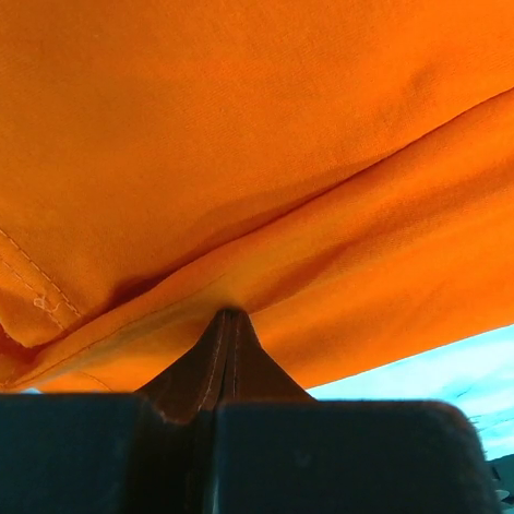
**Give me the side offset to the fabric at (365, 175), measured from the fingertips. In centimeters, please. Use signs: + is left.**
-3.5

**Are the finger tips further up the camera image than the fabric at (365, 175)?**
no

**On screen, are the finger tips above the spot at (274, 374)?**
yes

